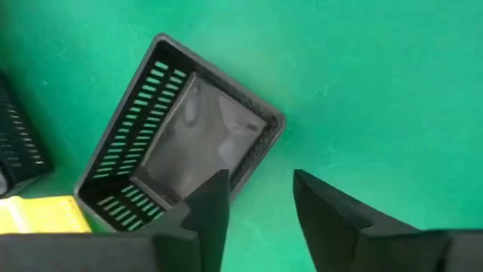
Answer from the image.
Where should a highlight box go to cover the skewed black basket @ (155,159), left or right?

left

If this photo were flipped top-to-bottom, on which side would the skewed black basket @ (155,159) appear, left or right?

left

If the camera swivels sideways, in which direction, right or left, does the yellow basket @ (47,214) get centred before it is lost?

left

